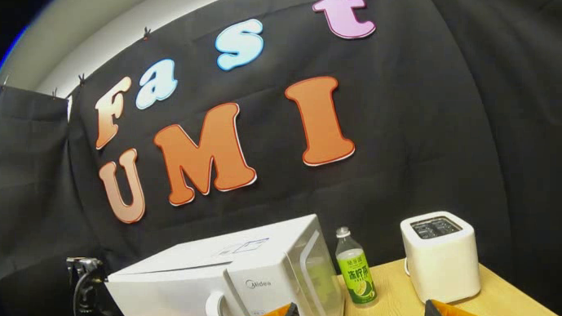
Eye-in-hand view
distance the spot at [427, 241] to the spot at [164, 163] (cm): 92.0
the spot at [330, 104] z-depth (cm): 84.3
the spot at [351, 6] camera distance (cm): 87.7
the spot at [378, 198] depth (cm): 77.1
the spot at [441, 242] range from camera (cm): 36.0
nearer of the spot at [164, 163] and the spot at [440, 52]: spot at [440, 52]
